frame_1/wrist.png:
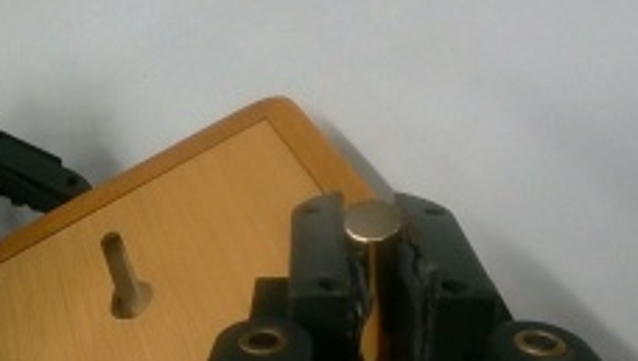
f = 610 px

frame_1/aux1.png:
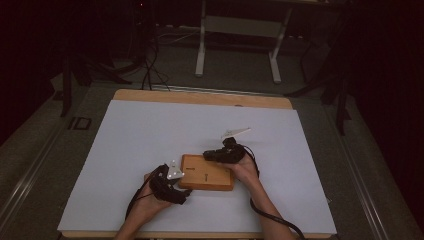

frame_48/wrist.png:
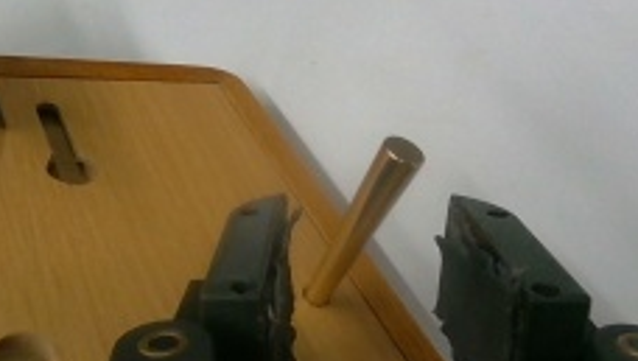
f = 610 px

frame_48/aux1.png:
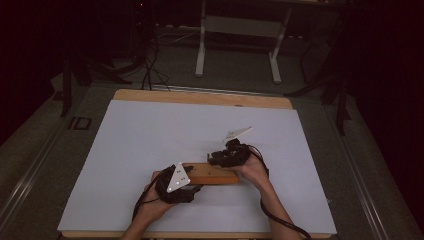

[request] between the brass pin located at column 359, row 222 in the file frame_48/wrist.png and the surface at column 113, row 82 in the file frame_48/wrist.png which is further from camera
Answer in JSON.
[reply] {"estimate": "surface at column 113, row 82 in the file frame_48/wrist.png"}
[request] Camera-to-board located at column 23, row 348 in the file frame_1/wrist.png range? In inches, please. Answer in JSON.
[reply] {"estimate_in": 4.9}
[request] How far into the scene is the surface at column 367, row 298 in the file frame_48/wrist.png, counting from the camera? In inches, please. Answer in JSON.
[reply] {"estimate_in": 5.3}
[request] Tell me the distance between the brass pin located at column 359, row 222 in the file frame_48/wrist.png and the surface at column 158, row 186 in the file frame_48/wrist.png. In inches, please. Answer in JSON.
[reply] {"estimate_in": 2.1}
